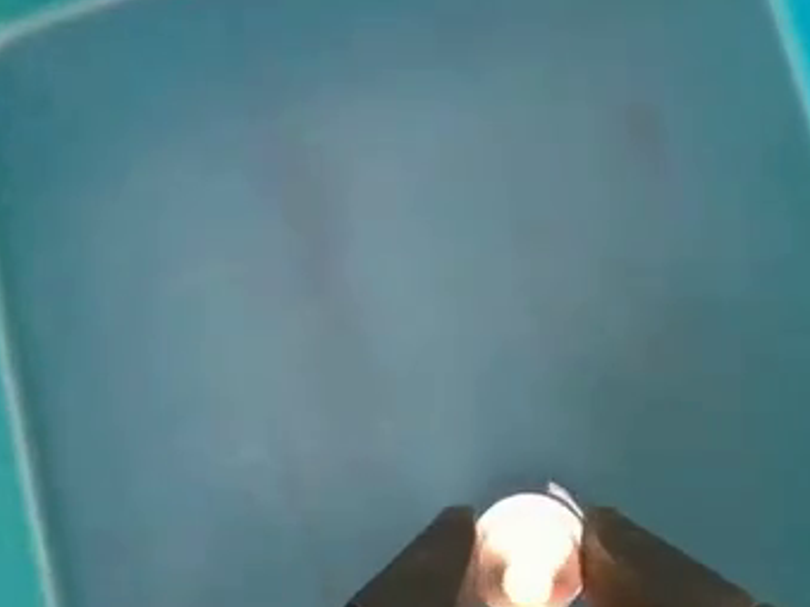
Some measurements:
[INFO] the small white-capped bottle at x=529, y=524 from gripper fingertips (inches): 0.3
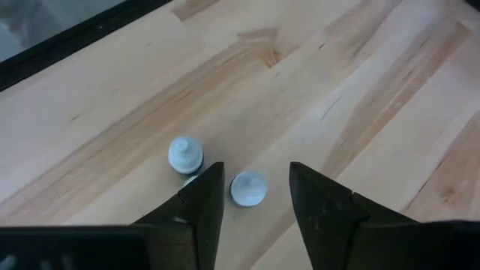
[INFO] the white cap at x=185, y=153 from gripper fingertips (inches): 1.4
